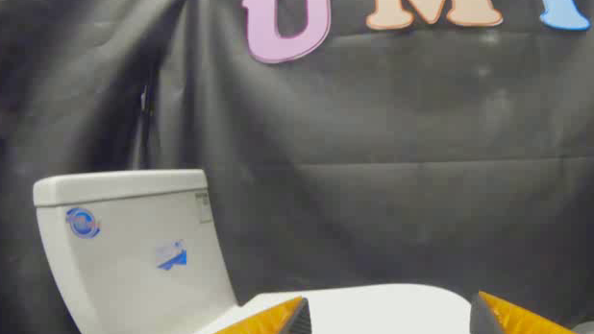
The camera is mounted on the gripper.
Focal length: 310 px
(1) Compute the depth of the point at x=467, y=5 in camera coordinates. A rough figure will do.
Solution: 66 cm
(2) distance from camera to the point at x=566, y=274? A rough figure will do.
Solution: 54 cm
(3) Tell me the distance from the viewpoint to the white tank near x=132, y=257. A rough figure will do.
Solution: 44 cm
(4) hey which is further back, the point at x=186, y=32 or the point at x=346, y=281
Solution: the point at x=186, y=32
